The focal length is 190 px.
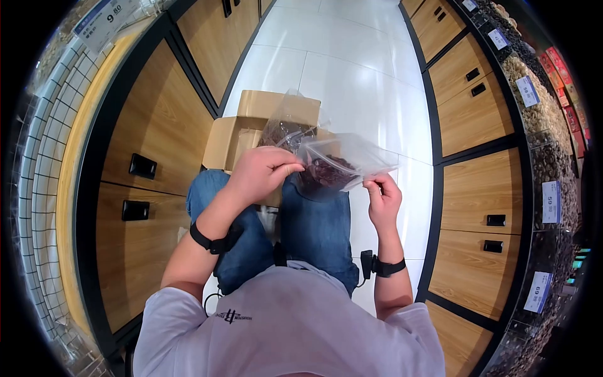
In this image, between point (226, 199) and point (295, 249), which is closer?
point (226, 199)

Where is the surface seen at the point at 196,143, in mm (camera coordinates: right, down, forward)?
(-416, -207, 665)

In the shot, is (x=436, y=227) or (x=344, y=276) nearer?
(x=344, y=276)

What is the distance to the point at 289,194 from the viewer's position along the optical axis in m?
0.510

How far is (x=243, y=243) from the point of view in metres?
0.470

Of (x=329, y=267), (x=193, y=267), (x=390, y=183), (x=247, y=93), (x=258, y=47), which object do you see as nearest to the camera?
(x=193, y=267)

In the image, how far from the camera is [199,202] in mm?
423

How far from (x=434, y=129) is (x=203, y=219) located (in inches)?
52.26

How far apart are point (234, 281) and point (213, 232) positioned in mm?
223

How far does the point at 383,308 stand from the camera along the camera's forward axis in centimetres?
36.6

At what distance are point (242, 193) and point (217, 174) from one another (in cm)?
19.9

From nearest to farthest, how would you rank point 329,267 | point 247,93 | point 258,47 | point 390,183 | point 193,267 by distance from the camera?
point 193,267 → point 390,183 → point 329,267 → point 247,93 → point 258,47

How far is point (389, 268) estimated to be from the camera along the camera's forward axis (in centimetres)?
37.0

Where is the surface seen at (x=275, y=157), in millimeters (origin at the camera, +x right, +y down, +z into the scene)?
(-40, -59, 290)

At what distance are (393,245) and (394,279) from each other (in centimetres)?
8.5

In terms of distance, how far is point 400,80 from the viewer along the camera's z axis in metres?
1.051

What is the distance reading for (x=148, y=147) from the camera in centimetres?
37.6

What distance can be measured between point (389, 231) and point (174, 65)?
68.0cm

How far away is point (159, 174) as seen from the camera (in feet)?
1.509

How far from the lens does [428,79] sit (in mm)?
1018

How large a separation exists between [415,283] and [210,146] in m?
1.353

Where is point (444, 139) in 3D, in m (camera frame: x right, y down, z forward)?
(0.851, -0.335, 0.892)

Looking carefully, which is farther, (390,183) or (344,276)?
(344,276)
